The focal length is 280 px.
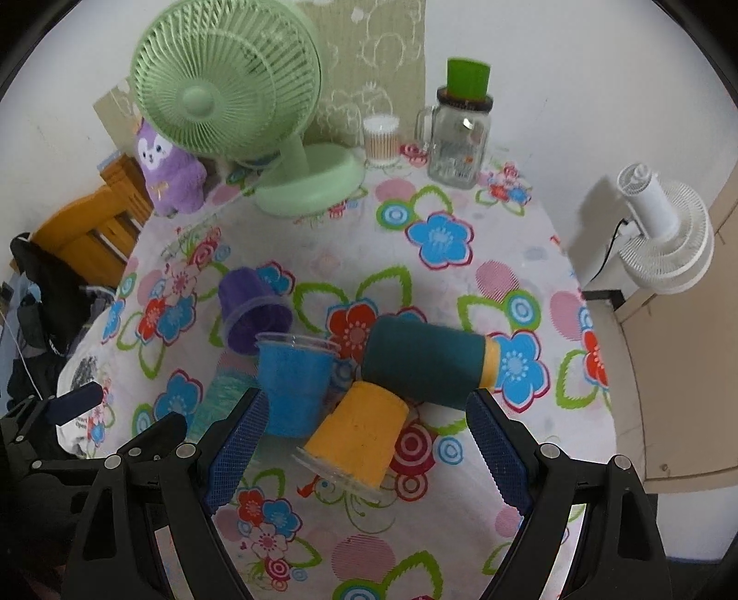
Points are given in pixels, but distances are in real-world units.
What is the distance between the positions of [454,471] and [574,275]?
28.1cm

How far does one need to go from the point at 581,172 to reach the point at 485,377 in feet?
1.969

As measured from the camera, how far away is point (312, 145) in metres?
0.418

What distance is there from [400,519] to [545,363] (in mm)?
209

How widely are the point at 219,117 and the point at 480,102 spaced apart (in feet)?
0.948

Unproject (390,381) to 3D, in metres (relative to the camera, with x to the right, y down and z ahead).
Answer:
(0.019, 0.052, 0.220)

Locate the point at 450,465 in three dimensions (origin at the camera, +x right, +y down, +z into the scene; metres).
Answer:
(0.075, 0.134, 0.221)

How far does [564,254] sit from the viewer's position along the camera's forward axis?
1.014 ft

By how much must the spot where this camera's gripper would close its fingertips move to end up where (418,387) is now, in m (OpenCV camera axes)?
(0.039, 0.019, 0.086)

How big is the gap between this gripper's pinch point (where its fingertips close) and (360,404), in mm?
81

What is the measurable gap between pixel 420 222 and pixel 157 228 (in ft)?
1.541

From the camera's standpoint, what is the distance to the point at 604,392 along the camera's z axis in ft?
0.744

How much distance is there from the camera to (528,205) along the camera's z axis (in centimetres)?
35.0

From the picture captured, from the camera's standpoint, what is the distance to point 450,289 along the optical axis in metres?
0.299

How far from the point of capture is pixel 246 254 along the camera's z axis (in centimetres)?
35.0

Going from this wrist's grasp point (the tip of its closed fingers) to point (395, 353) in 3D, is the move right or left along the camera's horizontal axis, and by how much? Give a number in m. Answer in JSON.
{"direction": "right", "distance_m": 0.022}

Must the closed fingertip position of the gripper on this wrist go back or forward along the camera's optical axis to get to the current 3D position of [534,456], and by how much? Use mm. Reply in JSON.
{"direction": "back", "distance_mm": 61}

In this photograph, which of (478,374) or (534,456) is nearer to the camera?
(534,456)

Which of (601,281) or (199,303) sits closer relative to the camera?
(199,303)

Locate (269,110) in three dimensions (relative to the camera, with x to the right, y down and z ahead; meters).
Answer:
(-0.088, -0.185, 0.195)

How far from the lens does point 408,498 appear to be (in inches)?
8.36

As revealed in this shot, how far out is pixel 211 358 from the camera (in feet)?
0.947

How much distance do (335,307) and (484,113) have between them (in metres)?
0.298

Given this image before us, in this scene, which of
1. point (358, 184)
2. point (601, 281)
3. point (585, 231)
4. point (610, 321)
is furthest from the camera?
point (610, 321)

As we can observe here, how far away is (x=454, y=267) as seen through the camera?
31.1cm

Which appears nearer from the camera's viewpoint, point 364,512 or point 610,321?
point 364,512

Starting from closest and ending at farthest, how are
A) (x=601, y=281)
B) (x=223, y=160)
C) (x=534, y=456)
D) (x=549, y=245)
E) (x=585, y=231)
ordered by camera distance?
(x=534, y=456) < (x=549, y=245) < (x=223, y=160) < (x=585, y=231) < (x=601, y=281)
